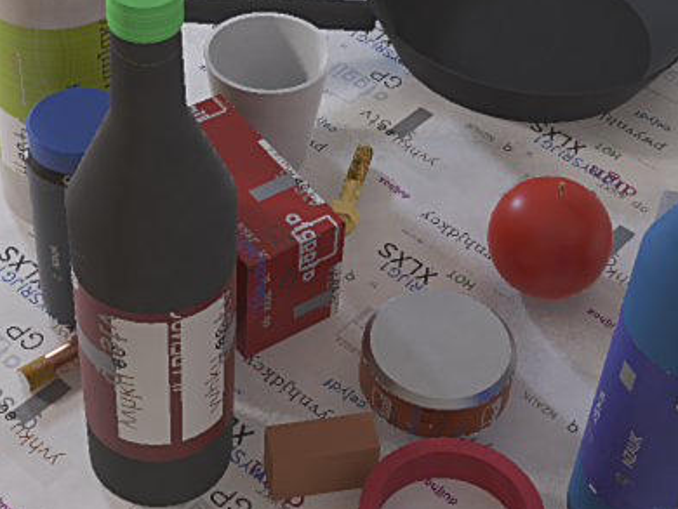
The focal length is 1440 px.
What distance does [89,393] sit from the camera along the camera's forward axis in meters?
0.71

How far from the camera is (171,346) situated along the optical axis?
25.88 inches

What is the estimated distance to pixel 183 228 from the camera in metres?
0.61

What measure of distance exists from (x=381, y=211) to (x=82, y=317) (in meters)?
0.29

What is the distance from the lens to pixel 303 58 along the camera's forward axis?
91.2 centimetres

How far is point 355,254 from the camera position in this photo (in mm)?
880

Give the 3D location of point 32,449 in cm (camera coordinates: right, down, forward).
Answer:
(-16.2, 10.3, 76.8)

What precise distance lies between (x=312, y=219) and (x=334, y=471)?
0.14 metres

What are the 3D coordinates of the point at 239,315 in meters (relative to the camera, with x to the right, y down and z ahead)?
(-0.055, 0.033, 0.798)

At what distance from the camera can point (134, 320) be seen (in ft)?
2.11

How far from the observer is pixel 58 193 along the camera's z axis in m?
0.74

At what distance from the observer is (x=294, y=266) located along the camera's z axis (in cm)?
78.8

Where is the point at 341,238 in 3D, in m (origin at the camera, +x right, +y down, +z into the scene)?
(0.001, -0.009, 0.798)

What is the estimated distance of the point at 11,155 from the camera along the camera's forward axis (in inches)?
33.29
